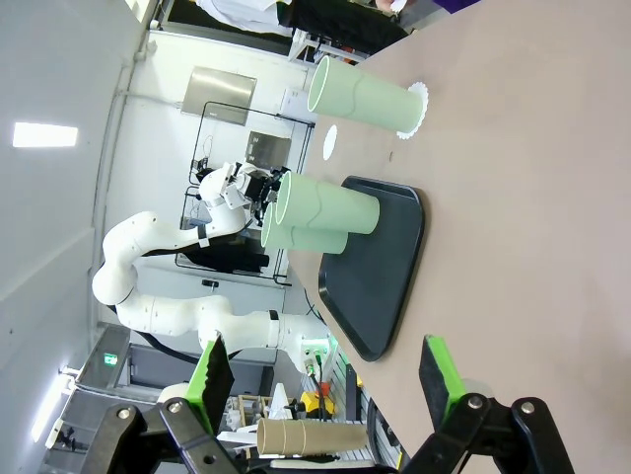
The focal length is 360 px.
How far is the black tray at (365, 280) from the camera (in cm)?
59.3
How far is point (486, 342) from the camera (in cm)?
31.6
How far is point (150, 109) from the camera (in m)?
3.70
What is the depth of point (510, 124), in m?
0.32
